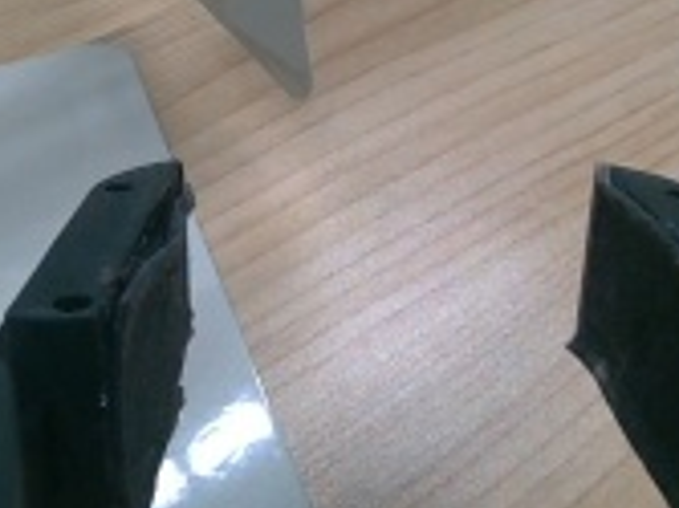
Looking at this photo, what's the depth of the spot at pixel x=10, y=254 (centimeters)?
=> The depth is 15.9 cm.
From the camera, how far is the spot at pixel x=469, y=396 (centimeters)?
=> 14.4 cm, roughly.
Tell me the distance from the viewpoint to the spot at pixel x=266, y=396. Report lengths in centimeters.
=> About 14.3 cm.
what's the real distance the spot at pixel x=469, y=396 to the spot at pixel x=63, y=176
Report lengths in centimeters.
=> Estimated: 8.9 cm.
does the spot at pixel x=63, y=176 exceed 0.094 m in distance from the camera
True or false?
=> True
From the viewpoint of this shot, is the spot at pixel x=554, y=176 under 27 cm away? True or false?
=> True
